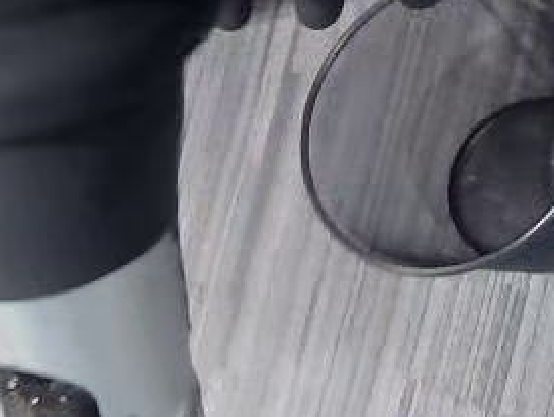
### Range to point x=39, y=195? I need it in centimeters. Digits only.
5.0

### Which is the closer of the two, point x=87, y=296 or point x=395, y=312?
point x=87, y=296

### Looking at this photo, what's the depth of point x=538, y=142? I need it in centimeters. Digits only.
63.0

### Not the pixel distance, the real one: how far is point x=75, y=5 from point x=538, y=142? I need it in centimeters. Digits only.
65.1

### Is point x=239, y=401 more than 50 cm from where the picture was taken?
yes

### Next, the distance between point x=87, y=296 and point x=395, y=312. I need it in centimeters. Digits only.
67.9

